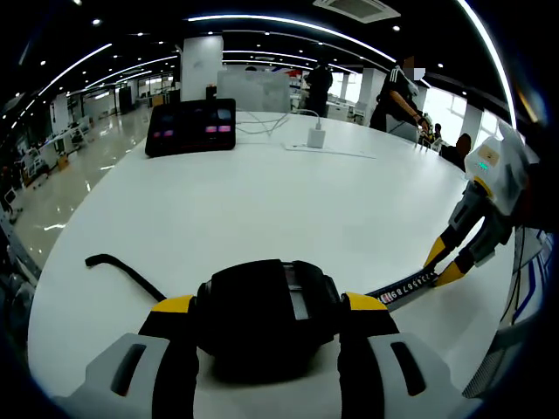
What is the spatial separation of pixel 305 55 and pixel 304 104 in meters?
4.113

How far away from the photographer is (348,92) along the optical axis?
501.9 centimetres

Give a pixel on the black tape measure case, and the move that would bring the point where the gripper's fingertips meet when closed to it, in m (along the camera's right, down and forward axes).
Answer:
(266, 305), offset (-0.007, -0.018, -0.042)

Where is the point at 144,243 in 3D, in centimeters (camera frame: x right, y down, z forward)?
(-15.9, 3.7, 18.3)

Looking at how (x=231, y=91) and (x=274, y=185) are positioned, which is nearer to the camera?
(x=274, y=185)

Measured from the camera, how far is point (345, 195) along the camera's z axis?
1.024ft

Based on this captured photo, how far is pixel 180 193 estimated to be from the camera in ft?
0.876

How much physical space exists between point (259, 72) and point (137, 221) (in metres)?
1.083

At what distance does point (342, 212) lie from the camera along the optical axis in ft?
0.892

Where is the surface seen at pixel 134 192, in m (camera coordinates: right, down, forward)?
(-0.249, -0.037, 0.258)

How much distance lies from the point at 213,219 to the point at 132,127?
4.764 metres

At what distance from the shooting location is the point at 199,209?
24.3cm

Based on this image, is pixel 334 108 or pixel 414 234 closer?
pixel 414 234

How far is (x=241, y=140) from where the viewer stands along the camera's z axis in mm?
490

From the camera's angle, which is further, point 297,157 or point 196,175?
point 297,157

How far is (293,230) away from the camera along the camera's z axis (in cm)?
23.2

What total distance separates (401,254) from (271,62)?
7050 mm

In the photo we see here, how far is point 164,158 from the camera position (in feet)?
1.212
